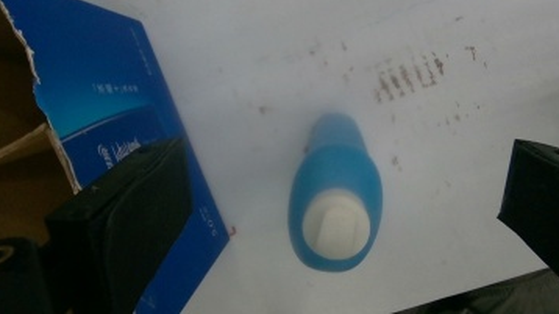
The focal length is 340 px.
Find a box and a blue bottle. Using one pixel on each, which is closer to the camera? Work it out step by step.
Box: pixel (77, 105), depth ≈ 21.5 cm
Blue bottle: pixel (334, 211), depth ≈ 15.7 cm
Compare the depths: 15.7 < 21.5
Closer to the camera: blue bottle
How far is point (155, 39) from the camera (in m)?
0.342
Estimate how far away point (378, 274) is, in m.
0.362
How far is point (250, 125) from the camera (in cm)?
34.8
